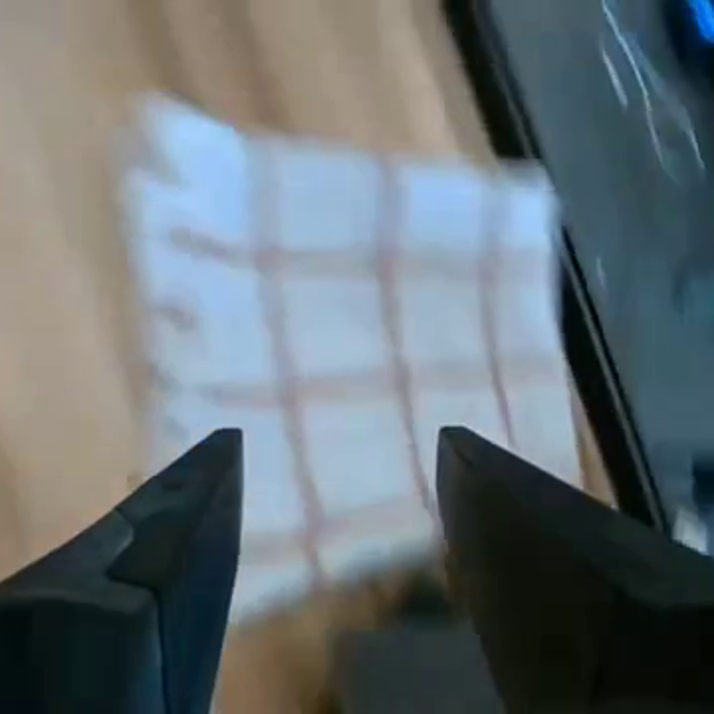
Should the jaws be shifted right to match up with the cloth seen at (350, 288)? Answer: yes
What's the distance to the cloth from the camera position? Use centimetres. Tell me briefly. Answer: That's 27.7 centimeters.
